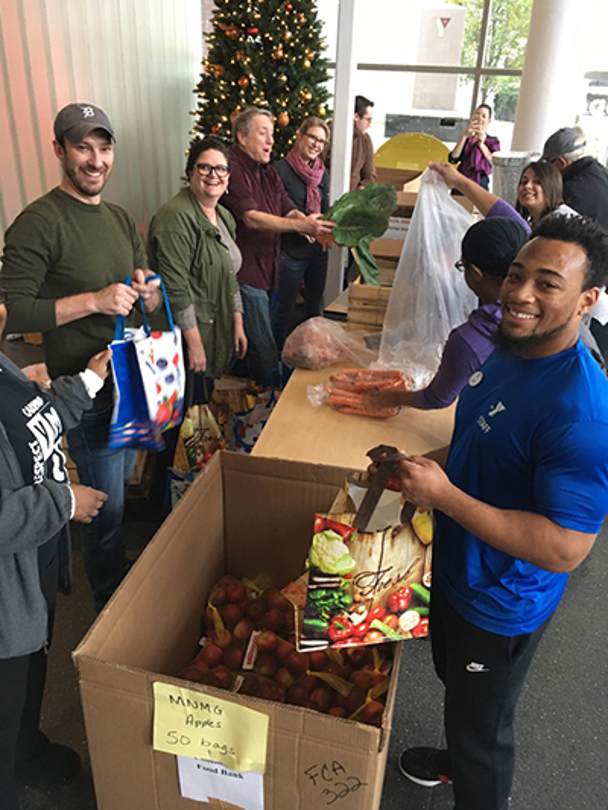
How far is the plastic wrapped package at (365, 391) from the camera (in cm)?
191.1
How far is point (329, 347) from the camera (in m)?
2.19
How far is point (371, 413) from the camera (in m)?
1.82
